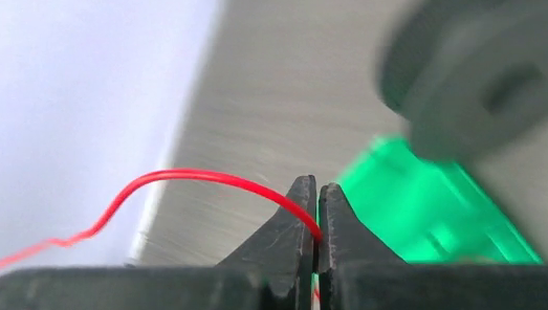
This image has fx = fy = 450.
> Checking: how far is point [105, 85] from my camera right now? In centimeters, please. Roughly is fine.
85 cm
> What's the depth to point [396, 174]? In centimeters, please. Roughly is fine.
50 cm
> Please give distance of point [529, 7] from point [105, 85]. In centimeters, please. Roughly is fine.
73 cm
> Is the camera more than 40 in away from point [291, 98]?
no
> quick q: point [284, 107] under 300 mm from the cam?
no
